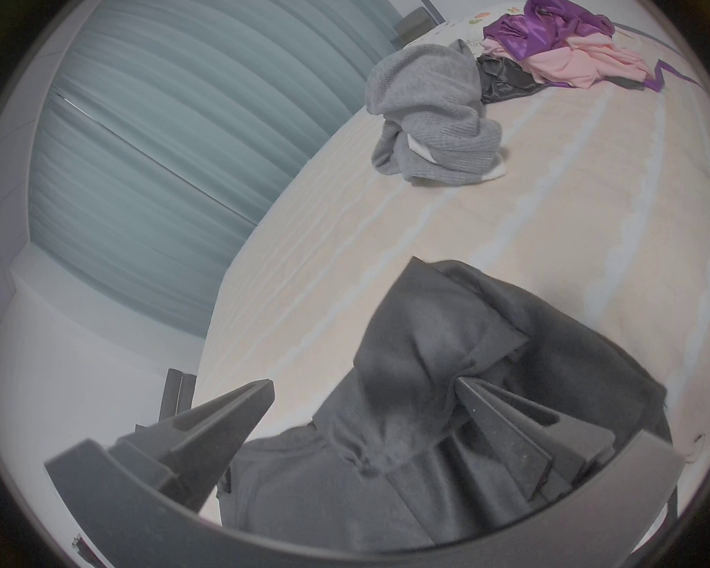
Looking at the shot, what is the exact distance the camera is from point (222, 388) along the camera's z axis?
0.38m

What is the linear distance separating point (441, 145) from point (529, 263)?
121 mm

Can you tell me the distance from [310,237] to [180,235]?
4.997ft

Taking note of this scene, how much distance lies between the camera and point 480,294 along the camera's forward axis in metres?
0.12

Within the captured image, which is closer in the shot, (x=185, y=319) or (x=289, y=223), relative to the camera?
(x=289, y=223)

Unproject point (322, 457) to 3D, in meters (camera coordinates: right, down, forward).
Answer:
(-0.029, 0.152, 0.139)

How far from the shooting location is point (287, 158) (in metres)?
1.10

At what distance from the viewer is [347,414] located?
4.51 inches

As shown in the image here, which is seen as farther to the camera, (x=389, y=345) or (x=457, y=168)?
(x=457, y=168)

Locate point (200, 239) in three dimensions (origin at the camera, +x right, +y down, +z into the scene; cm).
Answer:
(-117.2, -34.0, 126.8)

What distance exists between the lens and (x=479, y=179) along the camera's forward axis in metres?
0.15

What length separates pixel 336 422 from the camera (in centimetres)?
11.6

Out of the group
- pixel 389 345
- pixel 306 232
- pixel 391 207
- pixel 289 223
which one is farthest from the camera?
pixel 289 223

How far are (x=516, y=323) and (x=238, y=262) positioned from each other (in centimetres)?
109.5

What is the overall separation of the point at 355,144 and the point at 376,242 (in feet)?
1.35

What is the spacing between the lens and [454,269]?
5.12 inches

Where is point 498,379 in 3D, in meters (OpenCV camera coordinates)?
(0.078, 0.052, 0.088)

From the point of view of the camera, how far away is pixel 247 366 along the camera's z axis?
1.066 ft

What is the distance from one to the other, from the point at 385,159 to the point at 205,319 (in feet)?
7.61

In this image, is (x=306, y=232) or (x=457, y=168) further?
(x=306, y=232)

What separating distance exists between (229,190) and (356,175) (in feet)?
3.99

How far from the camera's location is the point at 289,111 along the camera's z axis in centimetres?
91.5

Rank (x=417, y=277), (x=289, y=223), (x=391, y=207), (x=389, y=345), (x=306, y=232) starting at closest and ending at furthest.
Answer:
(x=389, y=345), (x=417, y=277), (x=391, y=207), (x=306, y=232), (x=289, y=223)
